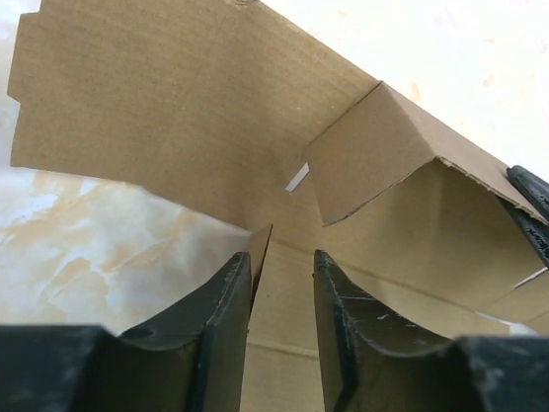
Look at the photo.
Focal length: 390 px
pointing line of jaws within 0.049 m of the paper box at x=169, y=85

nope

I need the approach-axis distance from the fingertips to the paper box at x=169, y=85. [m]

0.039

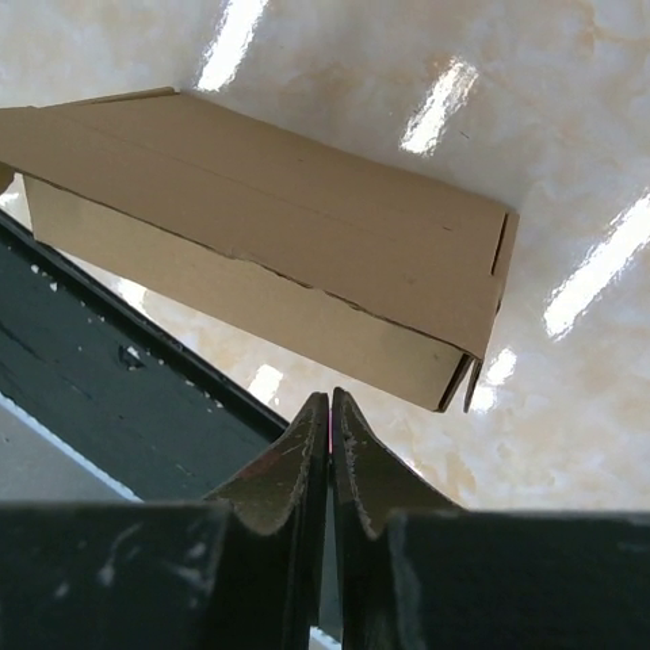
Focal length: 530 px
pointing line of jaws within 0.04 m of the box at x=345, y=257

yep

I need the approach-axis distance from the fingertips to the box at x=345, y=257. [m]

0.033

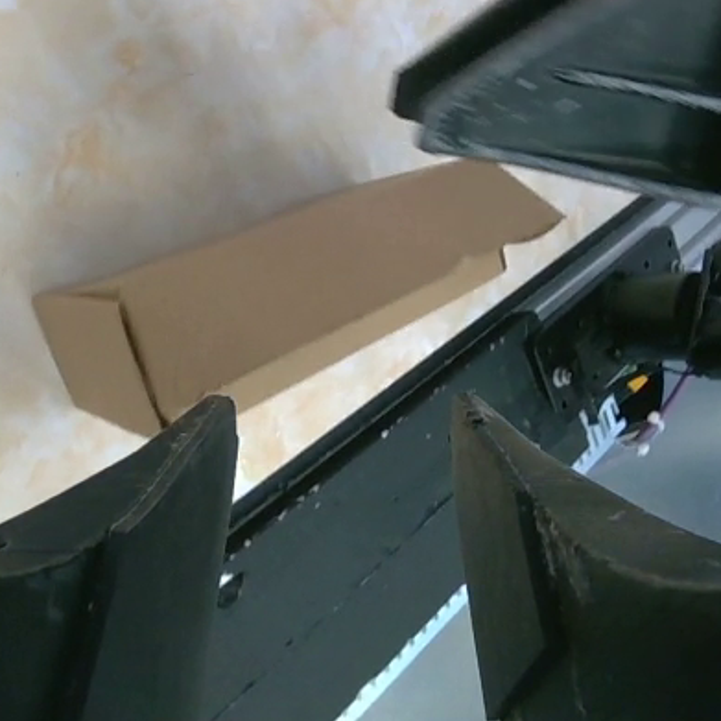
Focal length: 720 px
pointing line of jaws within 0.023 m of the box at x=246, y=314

nope

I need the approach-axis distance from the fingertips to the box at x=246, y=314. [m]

0.064

